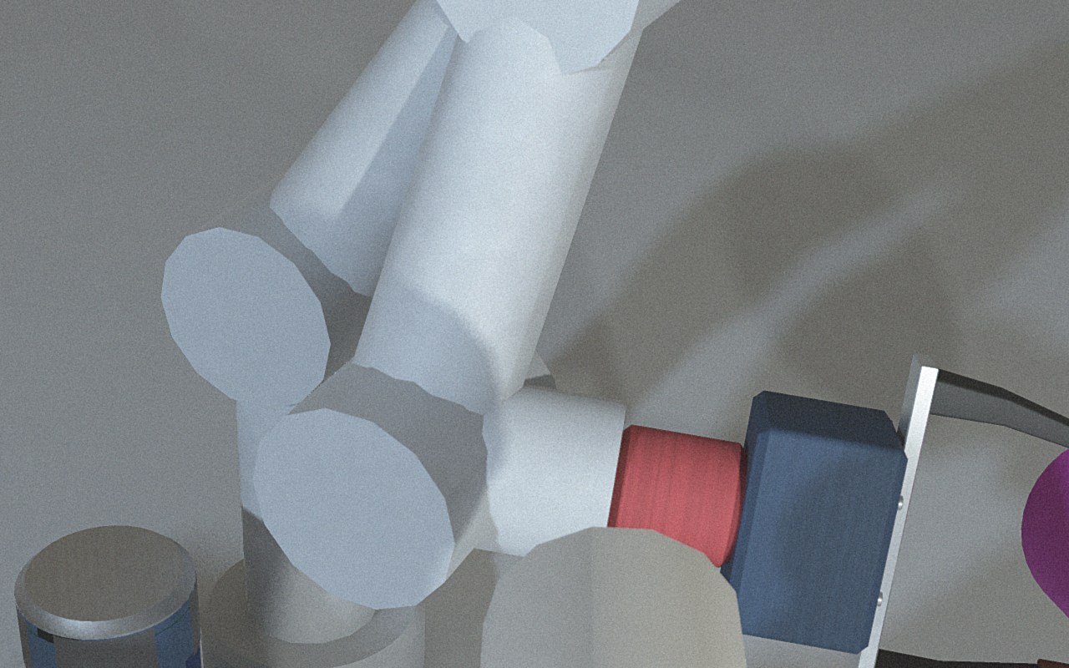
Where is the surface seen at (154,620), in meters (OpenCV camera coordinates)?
(-0.137, 0.104, 0.621)

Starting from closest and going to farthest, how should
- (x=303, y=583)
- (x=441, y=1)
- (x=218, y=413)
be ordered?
(x=441, y=1), (x=303, y=583), (x=218, y=413)

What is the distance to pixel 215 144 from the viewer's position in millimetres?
1284

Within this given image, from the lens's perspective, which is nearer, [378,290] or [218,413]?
[378,290]

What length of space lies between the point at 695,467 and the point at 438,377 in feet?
0.297

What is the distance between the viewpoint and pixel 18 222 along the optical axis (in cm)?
115.9

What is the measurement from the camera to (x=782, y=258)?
45.47 inches

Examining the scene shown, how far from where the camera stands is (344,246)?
2.079 feet

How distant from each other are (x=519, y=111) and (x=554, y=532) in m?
0.138

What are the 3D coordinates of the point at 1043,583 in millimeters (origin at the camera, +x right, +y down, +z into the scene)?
(183, 90, 620)

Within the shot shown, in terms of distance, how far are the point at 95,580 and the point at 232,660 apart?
0.115 meters

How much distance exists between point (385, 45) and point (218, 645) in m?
0.283

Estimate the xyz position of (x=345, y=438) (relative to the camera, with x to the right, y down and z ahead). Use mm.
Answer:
(-60, 33, 548)

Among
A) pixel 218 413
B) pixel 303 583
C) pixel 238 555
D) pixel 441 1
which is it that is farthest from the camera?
pixel 218 413

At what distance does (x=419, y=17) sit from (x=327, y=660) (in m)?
0.291

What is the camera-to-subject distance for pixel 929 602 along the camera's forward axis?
83.8cm

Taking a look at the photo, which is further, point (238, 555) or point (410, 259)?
point (238, 555)

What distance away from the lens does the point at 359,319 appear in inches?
25.81

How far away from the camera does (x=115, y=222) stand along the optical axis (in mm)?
1164

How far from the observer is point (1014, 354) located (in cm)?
105.4

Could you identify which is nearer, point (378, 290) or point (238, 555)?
point (378, 290)

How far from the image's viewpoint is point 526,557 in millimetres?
398

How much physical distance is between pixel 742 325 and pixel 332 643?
0.419 m
